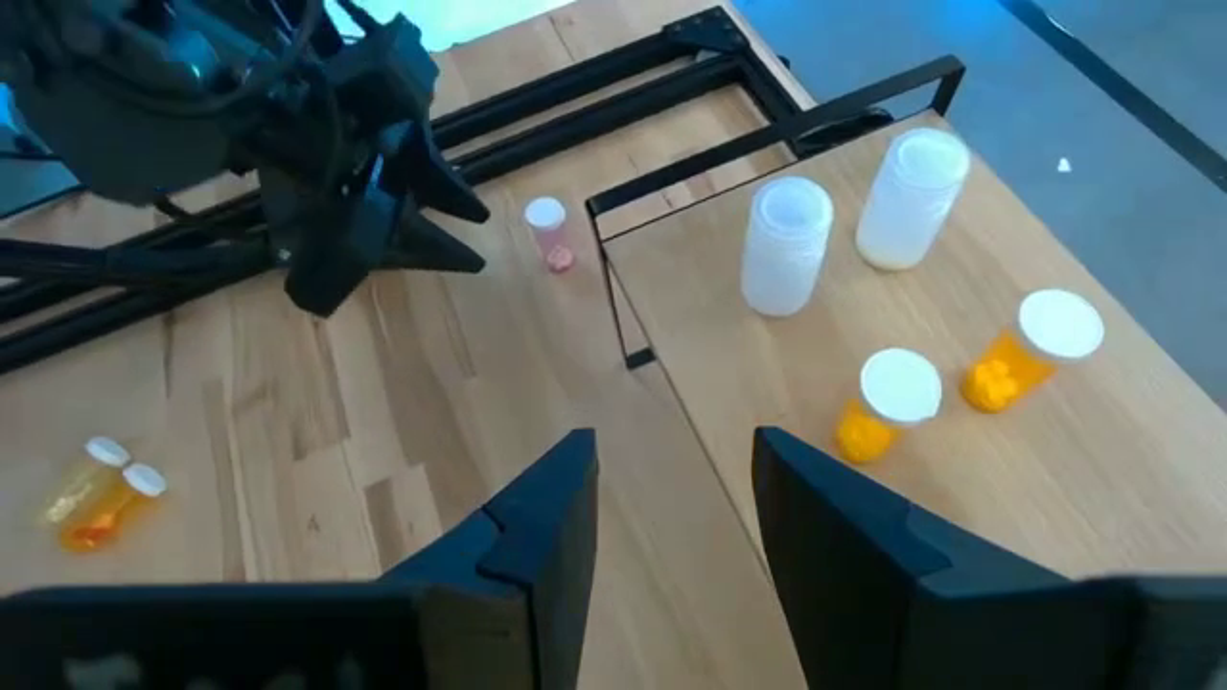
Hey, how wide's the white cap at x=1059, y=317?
Around 27 millimeters.

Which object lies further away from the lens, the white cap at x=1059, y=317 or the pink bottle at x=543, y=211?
The pink bottle.

